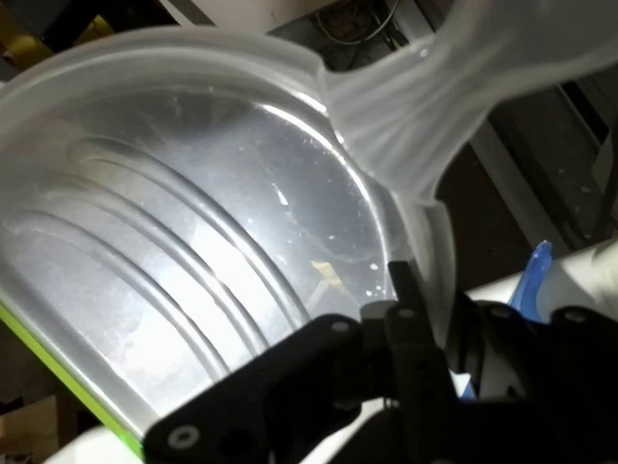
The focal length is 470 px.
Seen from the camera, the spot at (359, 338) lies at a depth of 11.7 cm.
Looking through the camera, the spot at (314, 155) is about 19.0 cm away.
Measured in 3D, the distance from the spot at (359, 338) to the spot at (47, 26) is 111.4 cm.
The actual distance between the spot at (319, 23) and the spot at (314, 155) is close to 140.5 cm.
